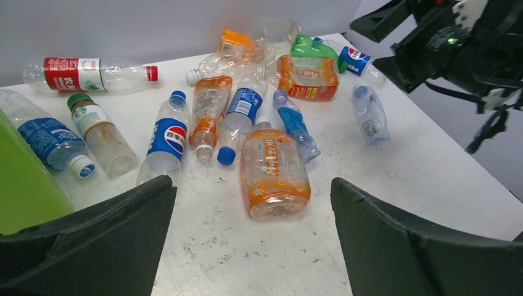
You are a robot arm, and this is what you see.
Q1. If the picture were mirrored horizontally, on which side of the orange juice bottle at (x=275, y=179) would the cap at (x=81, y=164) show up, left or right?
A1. right

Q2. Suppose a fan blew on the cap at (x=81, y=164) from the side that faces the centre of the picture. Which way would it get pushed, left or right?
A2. left

